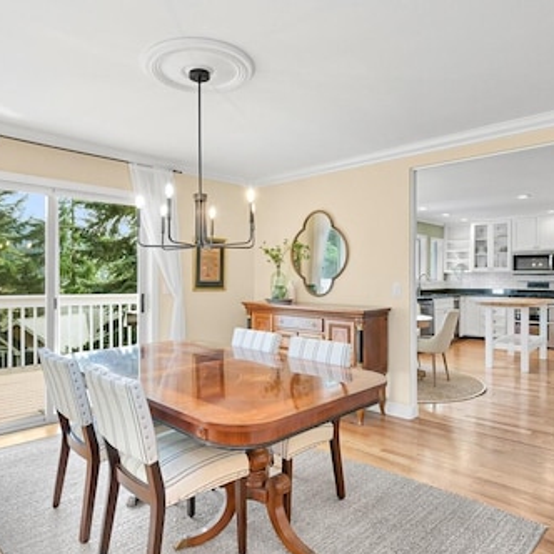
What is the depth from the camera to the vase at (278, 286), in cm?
482.4
